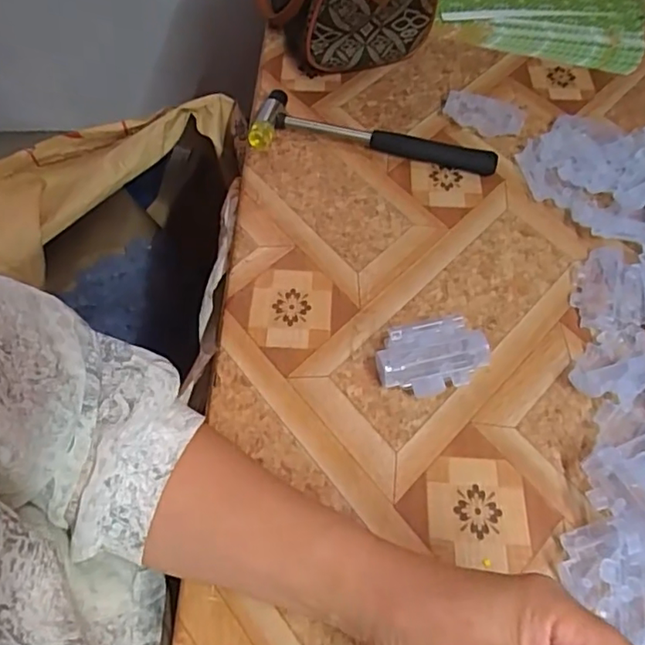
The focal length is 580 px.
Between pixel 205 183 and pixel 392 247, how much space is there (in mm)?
704

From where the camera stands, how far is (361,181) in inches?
19.08

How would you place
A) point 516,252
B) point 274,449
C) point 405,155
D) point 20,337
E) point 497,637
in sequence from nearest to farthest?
point 497,637 < point 20,337 < point 274,449 < point 516,252 < point 405,155

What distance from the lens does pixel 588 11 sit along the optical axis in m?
0.59

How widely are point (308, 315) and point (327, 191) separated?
0.12 metres

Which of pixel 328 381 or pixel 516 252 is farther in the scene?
pixel 516 252

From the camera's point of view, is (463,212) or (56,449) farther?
(463,212)

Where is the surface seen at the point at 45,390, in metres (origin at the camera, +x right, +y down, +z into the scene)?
(-0.135, 0.032, 0.283)

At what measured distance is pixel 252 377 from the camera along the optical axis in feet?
1.29

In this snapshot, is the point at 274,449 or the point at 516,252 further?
the point at 516,252

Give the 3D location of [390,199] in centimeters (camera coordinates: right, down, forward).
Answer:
(5.6, -10.2, 47.2)

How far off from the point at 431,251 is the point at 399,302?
0.176 ft

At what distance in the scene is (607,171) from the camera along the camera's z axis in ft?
1.51

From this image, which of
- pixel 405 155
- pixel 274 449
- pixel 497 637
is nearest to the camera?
pixel 497 637

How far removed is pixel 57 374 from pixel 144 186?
3.084 ft

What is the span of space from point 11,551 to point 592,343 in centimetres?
36.1

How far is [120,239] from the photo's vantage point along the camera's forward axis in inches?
49.17

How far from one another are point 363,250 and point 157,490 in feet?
0.76

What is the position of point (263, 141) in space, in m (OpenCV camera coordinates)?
(-0.052, -0.160, 0.497)

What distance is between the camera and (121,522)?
30.6 cm

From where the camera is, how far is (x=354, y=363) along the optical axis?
40.0cm

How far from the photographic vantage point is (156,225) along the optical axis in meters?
1.19

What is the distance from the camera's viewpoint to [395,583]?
25.5cm
